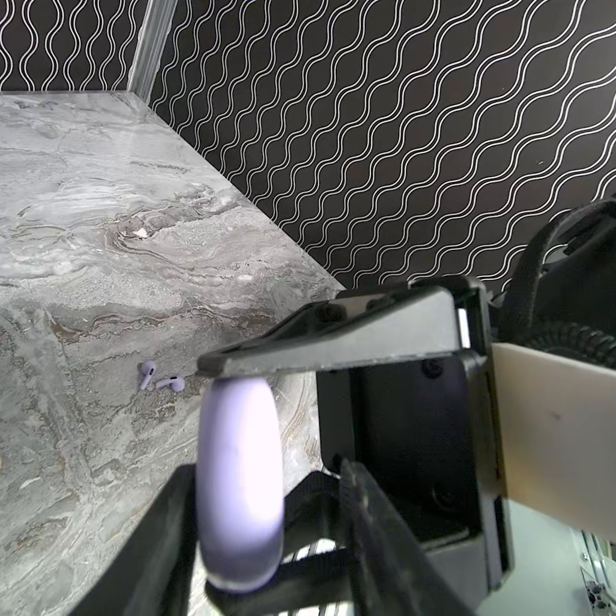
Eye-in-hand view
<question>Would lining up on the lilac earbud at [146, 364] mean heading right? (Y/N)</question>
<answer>N.</answer>
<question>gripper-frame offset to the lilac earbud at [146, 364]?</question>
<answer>14.1 cm left, then 16.2 cm down, then 25.6 cm forward.</answer>
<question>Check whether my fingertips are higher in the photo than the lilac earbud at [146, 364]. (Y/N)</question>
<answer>N.</answer>
